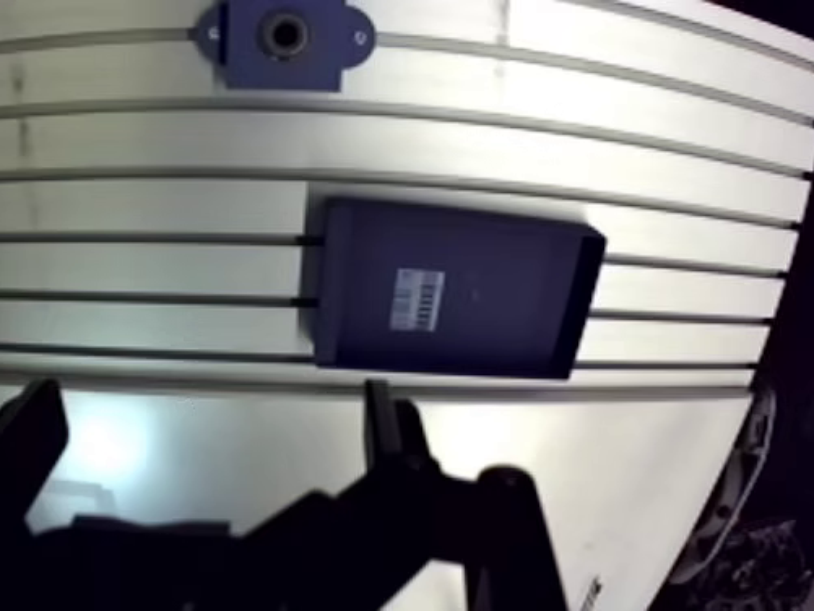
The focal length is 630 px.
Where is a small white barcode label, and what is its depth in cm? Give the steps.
Location: (416, 290)
Endpoints: (394, 298), (439, 304)
Span in the image = √((439 − 394)² + (304 − 298)²) = 45 px
True span ≈ 3.6 cm
Distance = focal length × true span ÷ span in the image = 630 × 3.6 ÷ 45 = 50.4 cm
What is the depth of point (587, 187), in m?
0.44
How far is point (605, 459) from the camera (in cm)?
54.6
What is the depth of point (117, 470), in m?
0.53
